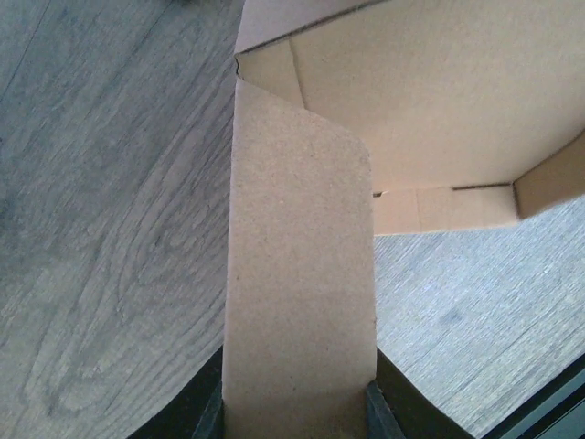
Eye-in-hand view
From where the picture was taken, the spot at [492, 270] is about twenty-six centimetres away.
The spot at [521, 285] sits twenty-six centimetres from the camera.
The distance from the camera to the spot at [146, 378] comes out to thirty-one centimetres.
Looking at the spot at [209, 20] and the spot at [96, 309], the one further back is the spot at [96, 309].
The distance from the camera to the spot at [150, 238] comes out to twenty-nine centimetres.
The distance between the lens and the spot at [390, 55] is six centimetres.
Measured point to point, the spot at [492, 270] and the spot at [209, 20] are twenty-eight centimetres apart.
